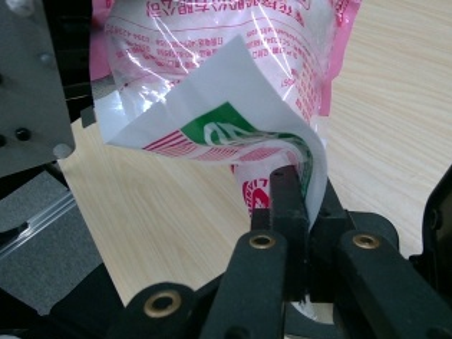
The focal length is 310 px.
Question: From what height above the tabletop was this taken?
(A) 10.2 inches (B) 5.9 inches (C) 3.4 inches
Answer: (A)

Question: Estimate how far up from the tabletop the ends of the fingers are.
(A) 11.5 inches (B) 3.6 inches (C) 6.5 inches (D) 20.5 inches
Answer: (C)

